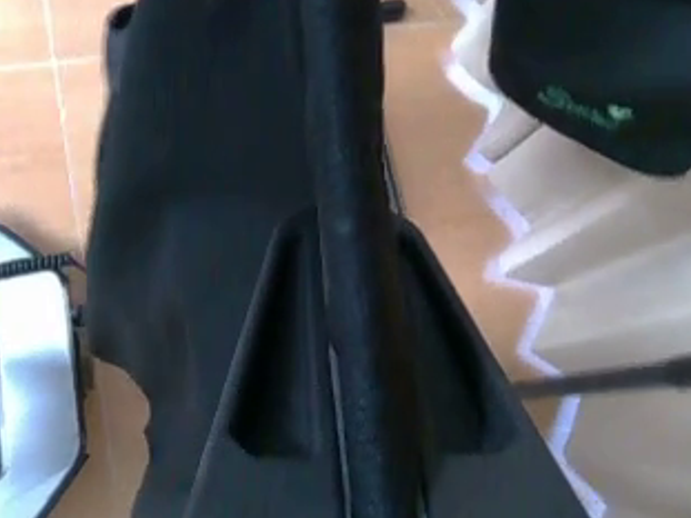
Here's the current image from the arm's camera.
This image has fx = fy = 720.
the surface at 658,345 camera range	3.6 ft
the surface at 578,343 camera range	4.2 ft
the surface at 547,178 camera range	4.0 ft
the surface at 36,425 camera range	2.9 ft
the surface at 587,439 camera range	4.2 ft
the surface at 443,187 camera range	4.3 ft
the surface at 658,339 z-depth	3.6 ft
